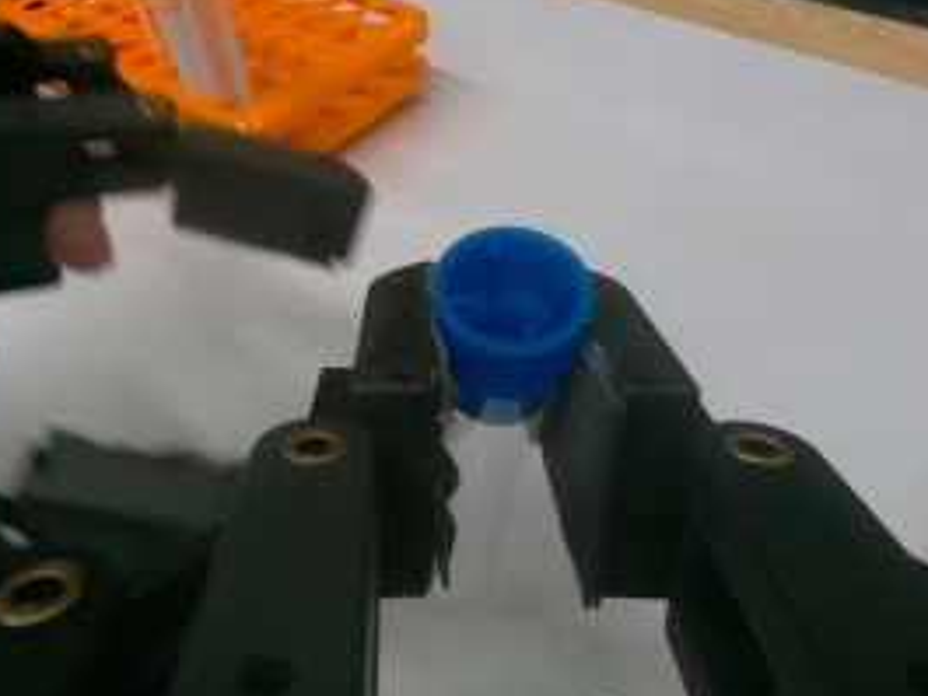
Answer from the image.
Prompt: What is the depth value of the orange rack? Round it.
Response: ~36 centimetres.

